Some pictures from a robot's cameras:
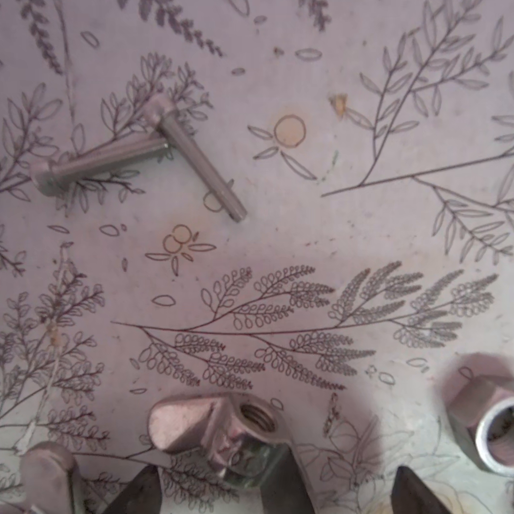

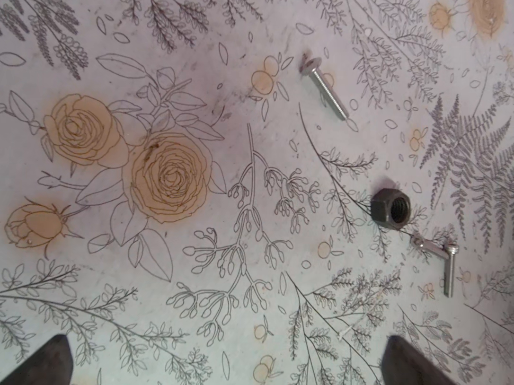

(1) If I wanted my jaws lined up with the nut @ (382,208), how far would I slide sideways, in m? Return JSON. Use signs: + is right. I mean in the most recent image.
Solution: {"right_m": 0.088}
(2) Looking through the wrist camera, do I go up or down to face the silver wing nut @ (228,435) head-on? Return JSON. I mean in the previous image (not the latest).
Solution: {"answer": "up"}
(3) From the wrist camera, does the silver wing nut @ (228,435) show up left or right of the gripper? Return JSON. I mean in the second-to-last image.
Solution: {"answer": "left"}
